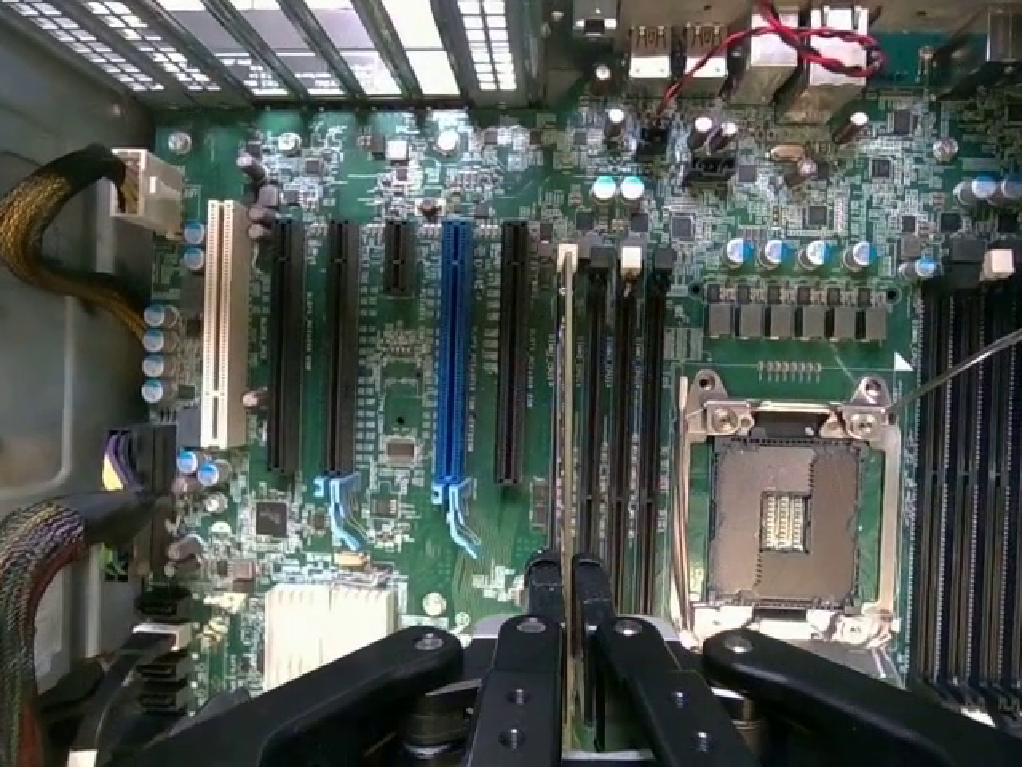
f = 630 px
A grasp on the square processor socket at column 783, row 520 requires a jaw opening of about 5 cm.
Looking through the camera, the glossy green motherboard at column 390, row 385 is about 23 cm away.
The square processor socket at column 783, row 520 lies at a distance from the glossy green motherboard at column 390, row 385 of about 15 cm.
